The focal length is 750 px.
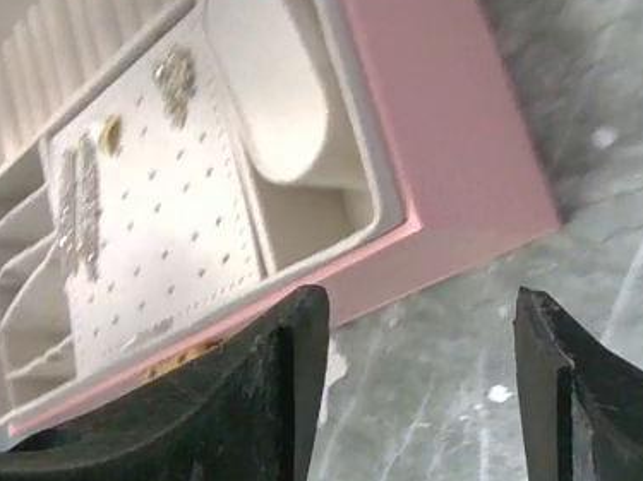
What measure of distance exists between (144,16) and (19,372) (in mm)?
153

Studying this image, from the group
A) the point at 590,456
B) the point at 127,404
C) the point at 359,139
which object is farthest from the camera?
the point at 359,139

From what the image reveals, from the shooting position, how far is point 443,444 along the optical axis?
0.892ft

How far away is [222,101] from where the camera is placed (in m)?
0.235

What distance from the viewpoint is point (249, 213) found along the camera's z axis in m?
0.224

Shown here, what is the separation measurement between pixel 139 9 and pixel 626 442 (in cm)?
25.5

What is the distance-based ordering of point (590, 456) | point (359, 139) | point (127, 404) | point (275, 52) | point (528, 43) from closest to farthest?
point (590, 456) → point (127, 404) → point (359, 139) → point (275, 52) → point (528, 43)

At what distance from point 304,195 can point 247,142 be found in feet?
0.078

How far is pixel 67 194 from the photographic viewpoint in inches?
11.50

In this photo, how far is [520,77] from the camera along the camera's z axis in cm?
24.5

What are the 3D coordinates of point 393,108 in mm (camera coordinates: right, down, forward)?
(19, -34, 189)

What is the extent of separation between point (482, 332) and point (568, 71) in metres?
0.095

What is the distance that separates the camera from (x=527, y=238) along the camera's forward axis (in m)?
0.234

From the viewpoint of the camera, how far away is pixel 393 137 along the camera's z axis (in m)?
0.185

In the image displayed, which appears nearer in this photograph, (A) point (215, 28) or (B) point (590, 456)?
(B) point (590, 456)

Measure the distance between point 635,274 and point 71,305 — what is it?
199 mm

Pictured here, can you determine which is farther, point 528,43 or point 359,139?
point 528,43

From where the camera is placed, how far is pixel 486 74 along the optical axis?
236mm

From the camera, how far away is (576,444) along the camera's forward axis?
0.261ft

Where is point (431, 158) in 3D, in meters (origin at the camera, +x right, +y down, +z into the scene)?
(0.029, -0.022, 0.193)

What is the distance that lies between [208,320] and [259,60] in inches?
3.07

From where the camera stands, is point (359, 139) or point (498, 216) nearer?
point (359, 139)

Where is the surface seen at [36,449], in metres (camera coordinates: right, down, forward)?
(-0.028, 0.021, 0.080)
